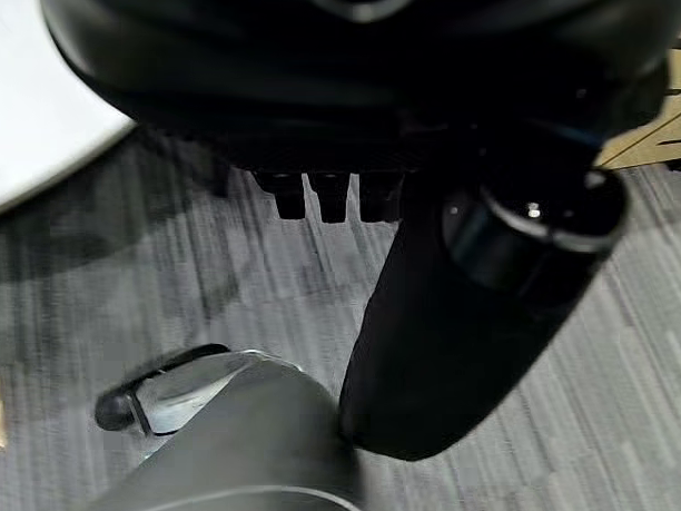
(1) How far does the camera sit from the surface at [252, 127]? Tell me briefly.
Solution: The camera is separated from the surface at [252, 127] by 66 mm.
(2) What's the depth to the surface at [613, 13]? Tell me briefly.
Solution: In this image, the depth of the surface at [613, 13] is roughly 48 mm.
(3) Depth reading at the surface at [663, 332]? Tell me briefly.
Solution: The distance from the camera to the surface at [663, 332] is 886 mm.
